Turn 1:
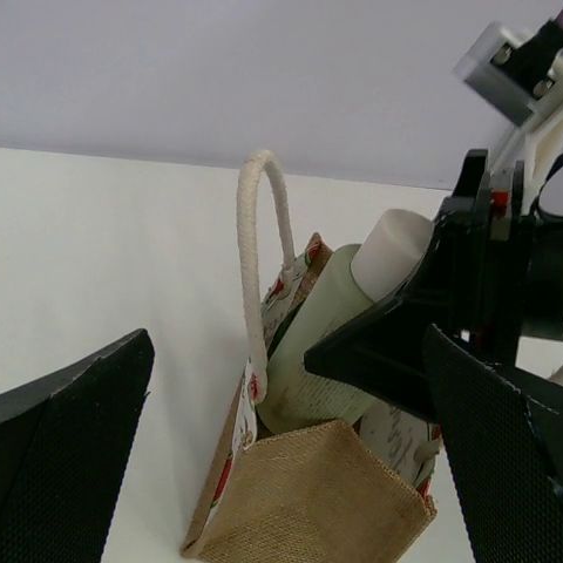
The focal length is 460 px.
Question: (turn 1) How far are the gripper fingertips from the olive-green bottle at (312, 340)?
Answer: 11.1 centimeters from the fingertips.

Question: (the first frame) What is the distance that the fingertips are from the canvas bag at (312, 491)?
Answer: Estimated at 17.4 centimeters.

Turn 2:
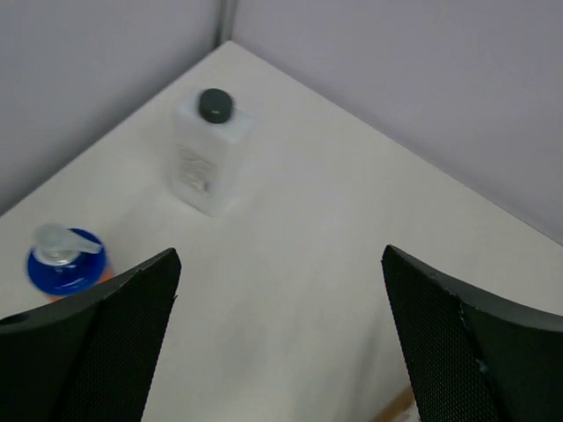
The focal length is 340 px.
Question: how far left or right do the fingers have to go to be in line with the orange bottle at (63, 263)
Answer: About 14.9 centimeters to the left, I think.

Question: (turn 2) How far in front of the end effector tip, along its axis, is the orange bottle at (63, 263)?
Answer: 4.1 centimeters ahead.

